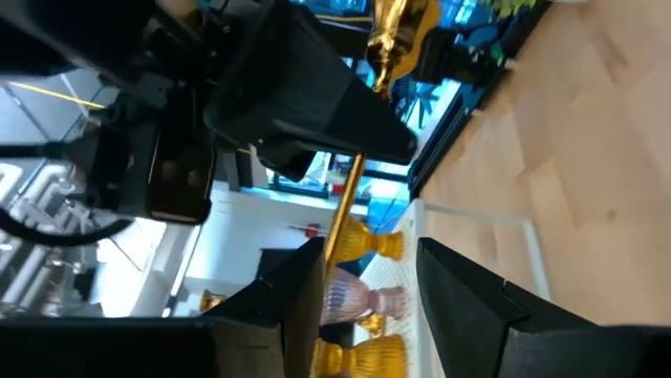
the white perforated stand at (388,273) offset from gripper (L/R) ... Right: 2.3 inches.
approach-axis distance from the jaw tips to the white perforated stand at (388,273) ... 12.3 inches.
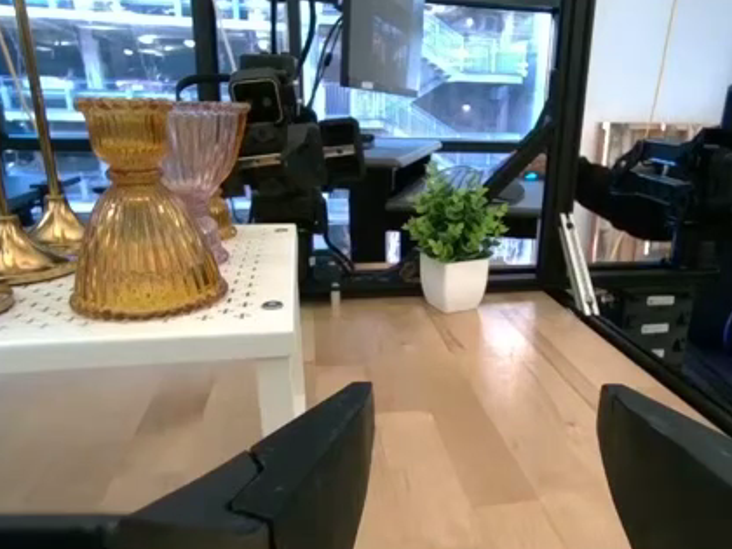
the goblet at (145,277) offset from gripper (L/R) ... Left: 5.5 inches.
approach-axis distance from the jaw tips to the goblet at (145,277) ... 5.7 inches.
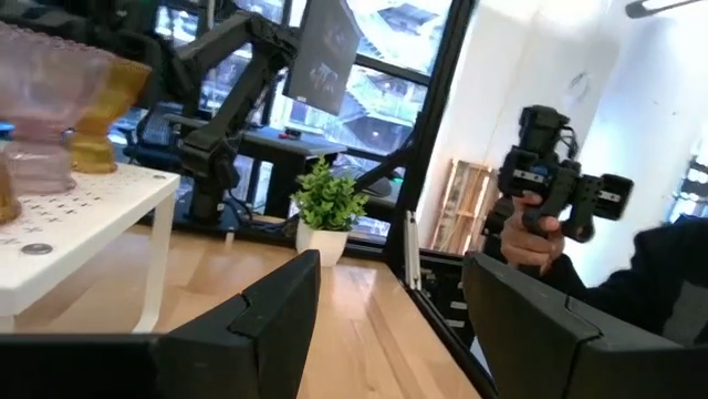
the goblet at (92,149) offset from gripper (L/R) ... Left: 8.7 inches.
approach-axis distance from the jaw tips to the goblet at (92,149) ... 7.1 inches.
